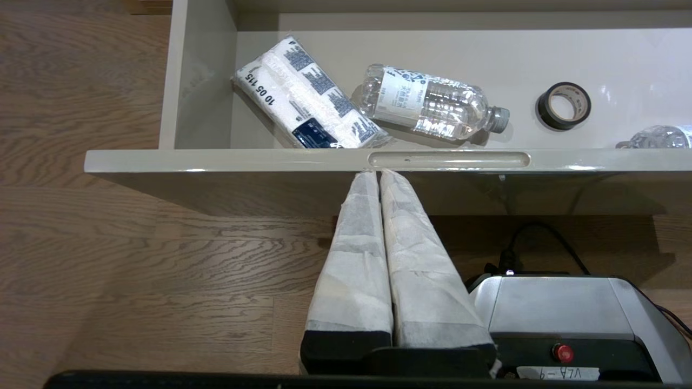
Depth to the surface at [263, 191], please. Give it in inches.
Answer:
13.5 inches
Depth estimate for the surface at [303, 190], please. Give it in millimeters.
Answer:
335 millimeters
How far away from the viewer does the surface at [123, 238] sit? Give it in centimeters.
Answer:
87.0 centimeters
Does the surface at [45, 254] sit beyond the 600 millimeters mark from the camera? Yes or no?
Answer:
Yes
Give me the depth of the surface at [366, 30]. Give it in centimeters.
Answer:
53.1 centimeters
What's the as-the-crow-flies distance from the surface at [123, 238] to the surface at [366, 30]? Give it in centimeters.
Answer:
76.4 centimeters
